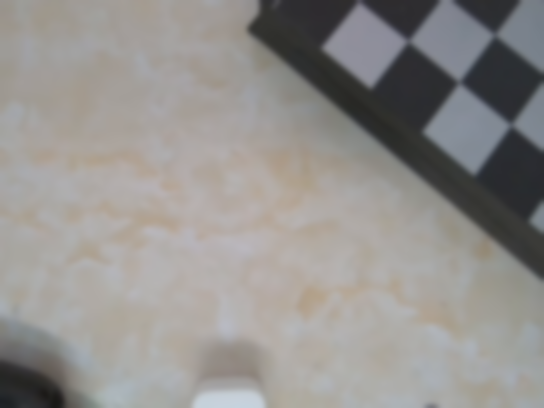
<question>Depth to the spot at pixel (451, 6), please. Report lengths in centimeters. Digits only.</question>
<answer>23.8</answer>
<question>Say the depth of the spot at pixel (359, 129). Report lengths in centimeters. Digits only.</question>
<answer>26.0</answer>
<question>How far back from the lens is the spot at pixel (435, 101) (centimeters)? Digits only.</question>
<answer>22.7</answer>
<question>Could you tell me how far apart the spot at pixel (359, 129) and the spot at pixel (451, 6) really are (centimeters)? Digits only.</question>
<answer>8.0</answer>
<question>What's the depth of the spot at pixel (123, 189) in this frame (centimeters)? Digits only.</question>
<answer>23.5</answer>
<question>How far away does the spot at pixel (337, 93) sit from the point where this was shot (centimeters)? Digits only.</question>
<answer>24.7</answer>
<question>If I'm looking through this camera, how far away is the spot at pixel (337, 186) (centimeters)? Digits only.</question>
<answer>25.2</answer>
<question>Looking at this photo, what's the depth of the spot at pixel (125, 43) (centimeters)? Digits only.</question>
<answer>25.0</answer>
